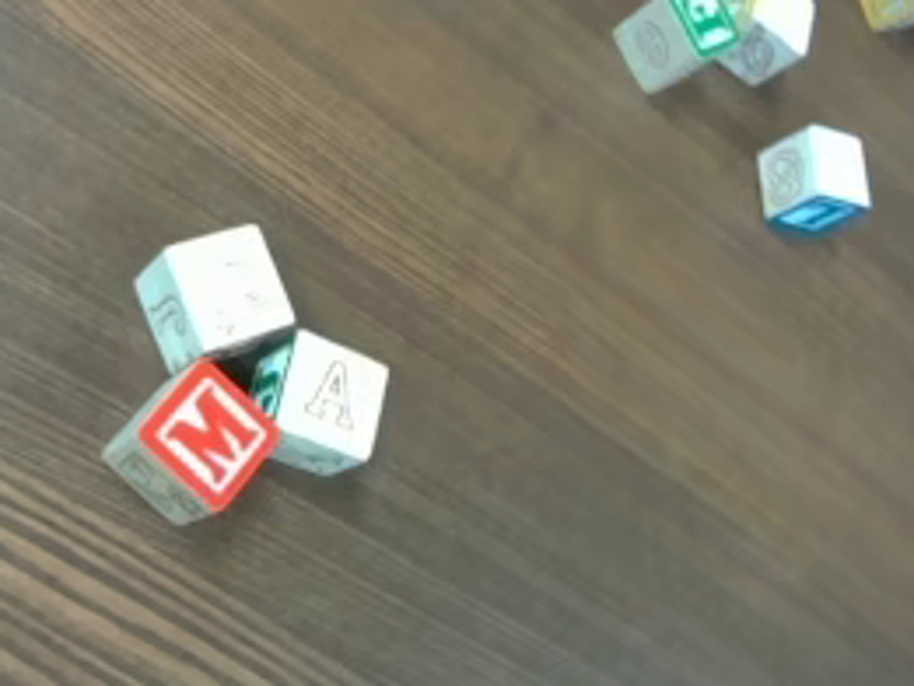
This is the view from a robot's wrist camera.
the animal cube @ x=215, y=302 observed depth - 12 inches
